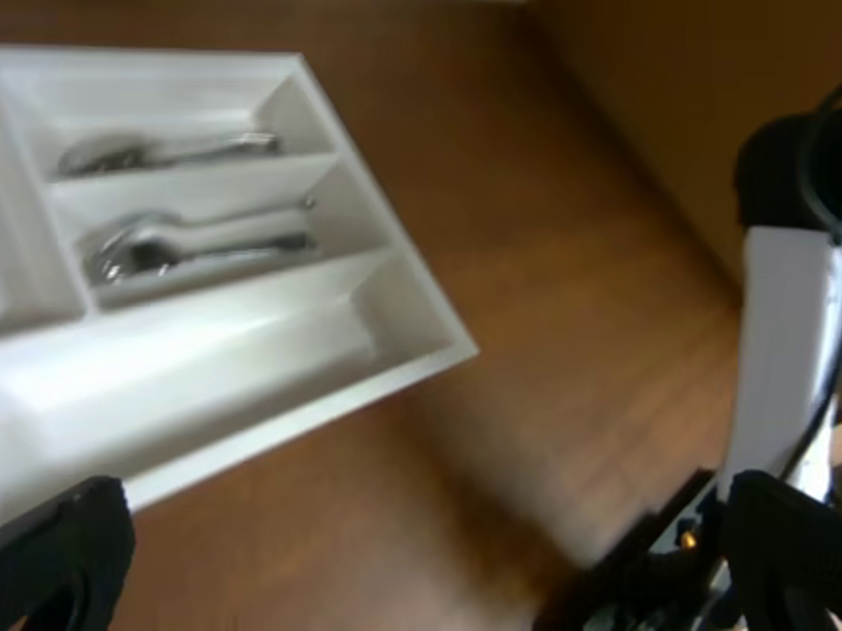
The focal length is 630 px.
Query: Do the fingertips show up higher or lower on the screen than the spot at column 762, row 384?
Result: lower
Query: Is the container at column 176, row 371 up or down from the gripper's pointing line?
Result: down
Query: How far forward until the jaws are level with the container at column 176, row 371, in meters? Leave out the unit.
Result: 0.283
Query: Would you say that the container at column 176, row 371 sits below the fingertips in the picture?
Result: no
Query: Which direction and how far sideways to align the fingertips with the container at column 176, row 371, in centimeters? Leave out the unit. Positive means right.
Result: -17.2
